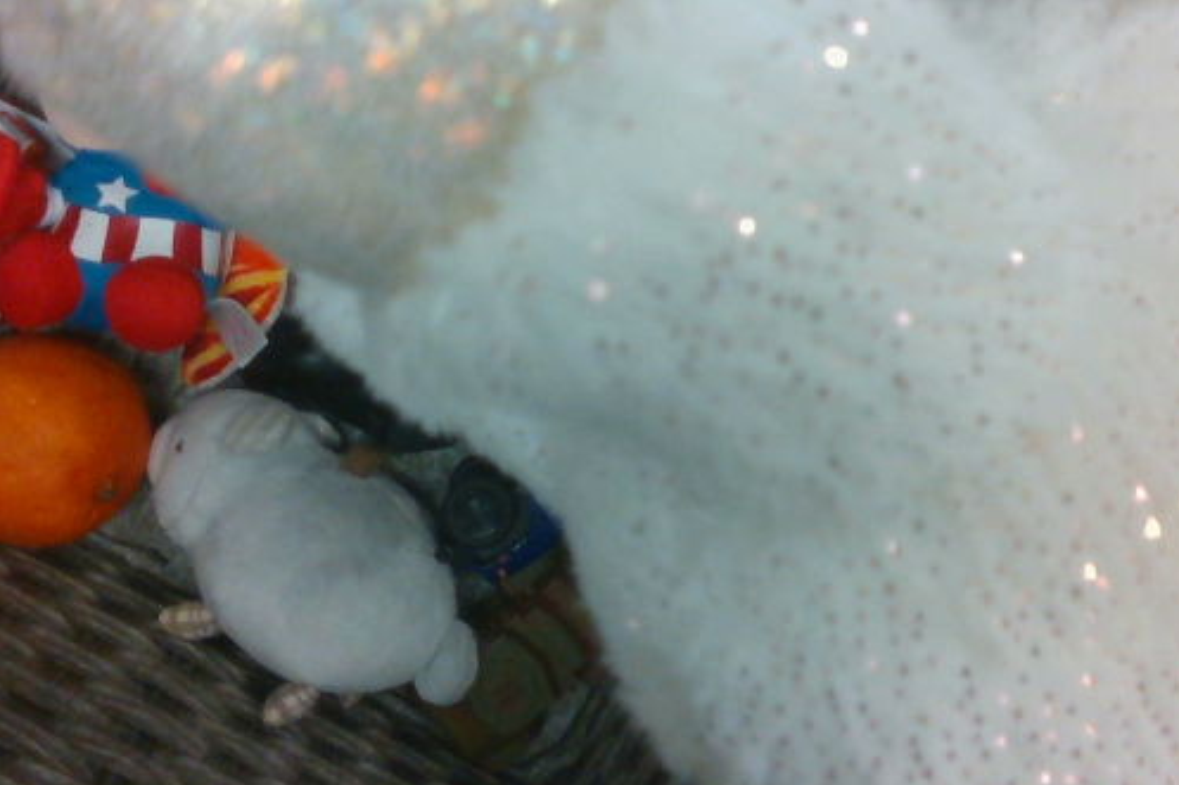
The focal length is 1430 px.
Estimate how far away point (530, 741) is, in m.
0.577
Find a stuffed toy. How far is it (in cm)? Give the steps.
Location: (323, 579)
Edge pixels: (291, 406), (325, 688)
Size in the image = sqrt((325 - 291)^2 + (688 - 406)^2) = 284 px
Real size: about 10.3 cm
Depth = focal length * real size / size in the image = 1430 * 10.3 / 284 = 51.9 cm
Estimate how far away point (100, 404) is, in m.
0.533
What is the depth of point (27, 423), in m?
0.515
